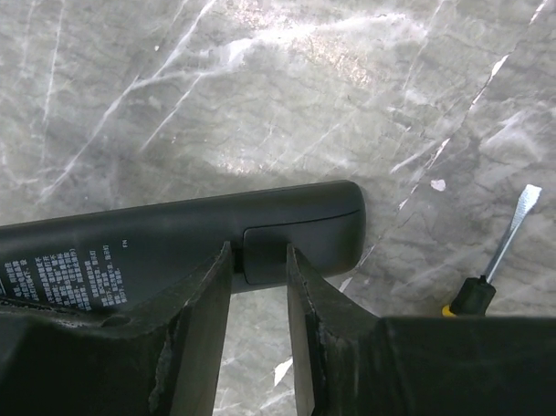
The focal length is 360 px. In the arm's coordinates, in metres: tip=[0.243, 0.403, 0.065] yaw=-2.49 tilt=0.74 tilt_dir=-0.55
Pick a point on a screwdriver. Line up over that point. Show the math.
Screwdriver: at (476, 295)
Spot straight below the gripper: (258, 254)
Offset right in the picture ≈ 0.091 m
Offset up in the picture ≈ -0.023 m
Picture right, in the arm's axes = (cos(yaw), sin(yaw)) = (cos(-2.49), sin(-2.49)) = (-0.795, -0.606)
Picture up, in the arm's axes = (-sin(yaw), cos(yaw)) = (0.606, -0.795)
Move = offset right × picture right + offset up × picture up = 0.091 × (-0.795, -0.606) + (-0.023) × (0.606, -0.795) = (-0.086, -0.037) m
Target = tip + move = (0.243, 0.403) + (-0.086, -0.037) = (0.157, 0.366) m
Length of the move = √((-0.086)² + (-0.037)²) = 0.094 m
Lined up before the move (within 0.02 m)? 0.094 ≥ 0.02, so no
